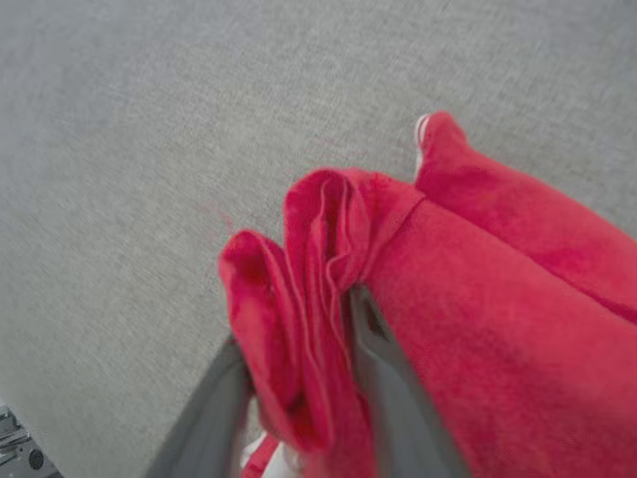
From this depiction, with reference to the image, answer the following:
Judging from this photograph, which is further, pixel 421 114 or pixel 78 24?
pixel 78 24

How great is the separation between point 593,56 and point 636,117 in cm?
3.0

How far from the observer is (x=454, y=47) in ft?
0.461

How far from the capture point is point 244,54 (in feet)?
0.527

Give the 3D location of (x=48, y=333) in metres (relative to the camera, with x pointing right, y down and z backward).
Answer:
(-0.144, 0.051, -0.166)

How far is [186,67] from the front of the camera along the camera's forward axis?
0.167 m

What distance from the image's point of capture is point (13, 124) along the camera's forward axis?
0.192 metres

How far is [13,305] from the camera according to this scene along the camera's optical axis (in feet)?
0.573

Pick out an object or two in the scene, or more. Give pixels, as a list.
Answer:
- garment [543, 318]

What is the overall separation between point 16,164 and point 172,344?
6.09 inches

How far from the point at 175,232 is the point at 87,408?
10.1 centimetres

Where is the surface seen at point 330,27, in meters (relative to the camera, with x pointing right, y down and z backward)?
(0.006, -0.100, -0.155)

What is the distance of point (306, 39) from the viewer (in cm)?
15.5

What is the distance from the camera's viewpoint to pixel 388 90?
0.141 meters

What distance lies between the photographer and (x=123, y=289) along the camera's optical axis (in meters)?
0.154

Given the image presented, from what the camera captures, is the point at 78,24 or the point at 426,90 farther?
the point at 78,24

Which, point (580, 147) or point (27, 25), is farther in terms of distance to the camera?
point (27, 25)

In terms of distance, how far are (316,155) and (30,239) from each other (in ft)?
0.554
